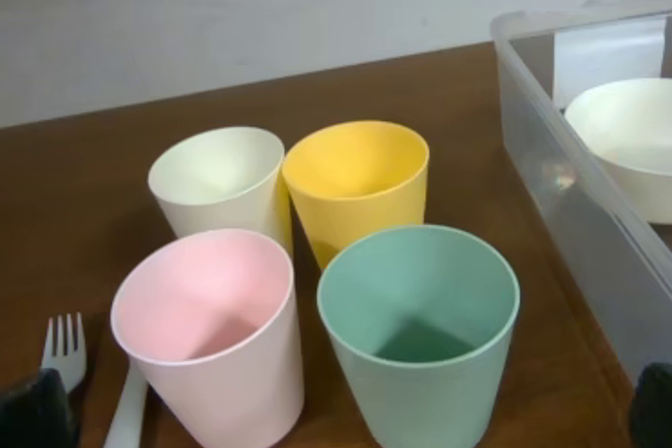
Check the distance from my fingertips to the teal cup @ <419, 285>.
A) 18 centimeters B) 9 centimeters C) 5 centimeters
A) 18 centimeters
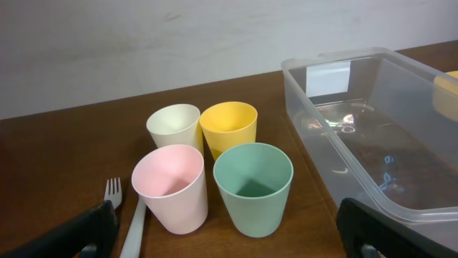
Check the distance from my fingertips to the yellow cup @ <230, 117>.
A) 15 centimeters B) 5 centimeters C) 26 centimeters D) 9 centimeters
C) 26 centimeters
